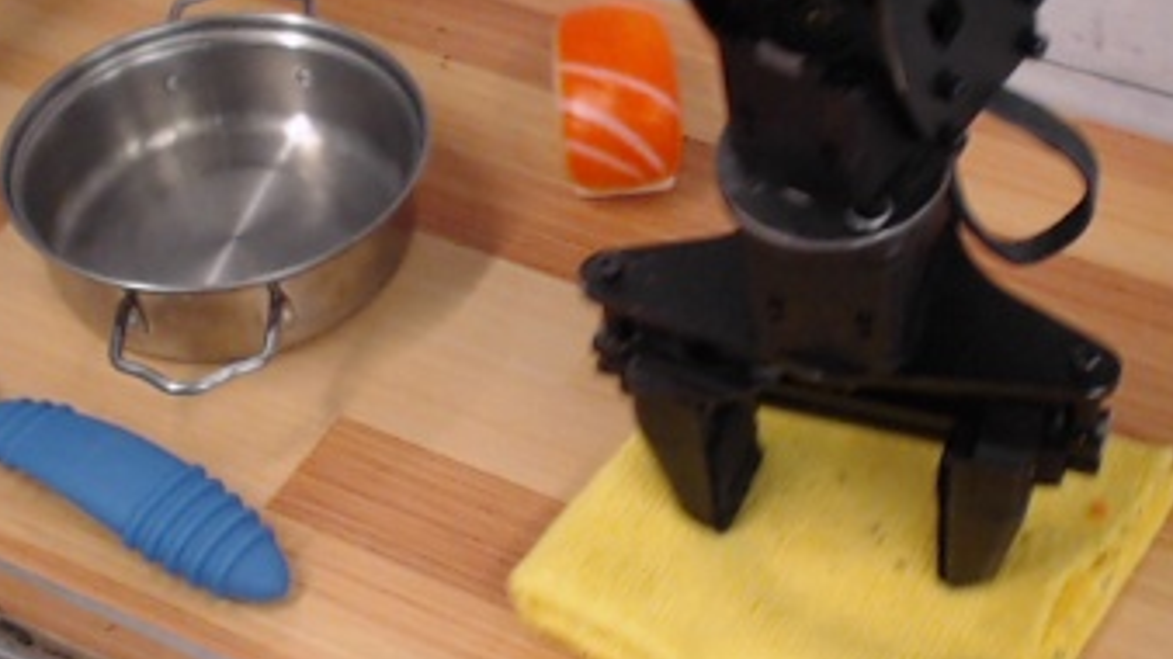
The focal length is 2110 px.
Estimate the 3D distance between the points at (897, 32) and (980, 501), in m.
0.121
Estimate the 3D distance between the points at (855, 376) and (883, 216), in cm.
4.6
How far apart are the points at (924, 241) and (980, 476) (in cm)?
4.6
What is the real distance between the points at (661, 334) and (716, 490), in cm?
4.0
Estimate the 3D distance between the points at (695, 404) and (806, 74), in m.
0.097
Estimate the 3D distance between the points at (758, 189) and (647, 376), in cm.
6.6
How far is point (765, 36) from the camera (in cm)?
33.2
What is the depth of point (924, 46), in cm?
32.1
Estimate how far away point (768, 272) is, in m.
0.374
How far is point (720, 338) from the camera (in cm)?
39.7
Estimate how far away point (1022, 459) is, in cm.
38.9
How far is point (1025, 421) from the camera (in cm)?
39.2
